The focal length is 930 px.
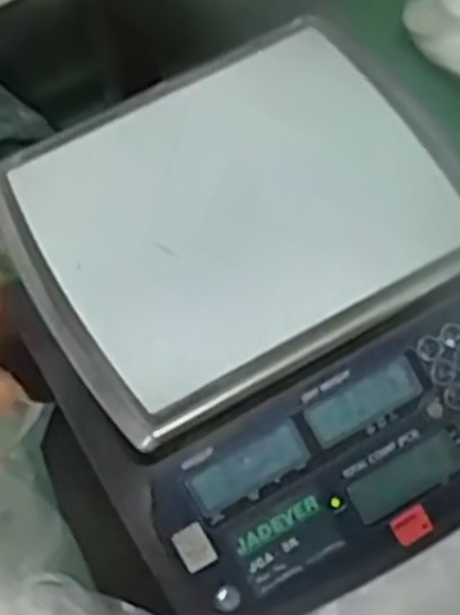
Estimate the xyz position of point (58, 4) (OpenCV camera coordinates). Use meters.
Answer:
(-0.122, -0.216, 0.718)

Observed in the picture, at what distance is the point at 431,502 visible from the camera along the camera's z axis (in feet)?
1.95

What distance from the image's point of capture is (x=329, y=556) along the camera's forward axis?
0.57 meters

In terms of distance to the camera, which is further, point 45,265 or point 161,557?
point 45,265

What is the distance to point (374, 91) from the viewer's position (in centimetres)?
66.8

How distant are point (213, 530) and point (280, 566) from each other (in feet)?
0.16

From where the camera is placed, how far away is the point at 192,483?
58.0 cm

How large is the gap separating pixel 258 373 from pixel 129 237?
128 millimetres

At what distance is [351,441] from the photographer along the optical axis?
597mm

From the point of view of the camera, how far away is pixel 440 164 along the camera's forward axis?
64.6 centimetres

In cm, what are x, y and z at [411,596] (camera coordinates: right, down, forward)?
(12.2, 19.4, 60.2)

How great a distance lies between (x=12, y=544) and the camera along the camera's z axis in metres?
0.62

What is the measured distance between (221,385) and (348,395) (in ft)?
0.27

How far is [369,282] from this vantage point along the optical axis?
2.089 ft

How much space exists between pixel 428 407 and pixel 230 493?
143mm

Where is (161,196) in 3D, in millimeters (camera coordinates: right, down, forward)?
(-44, -71, 630)

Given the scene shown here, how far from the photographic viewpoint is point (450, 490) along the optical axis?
59.7 centimetres

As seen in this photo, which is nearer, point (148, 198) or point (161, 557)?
point (161, 557)

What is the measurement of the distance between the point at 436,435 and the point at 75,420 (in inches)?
9.21

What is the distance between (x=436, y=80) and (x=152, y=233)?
0.34 metres
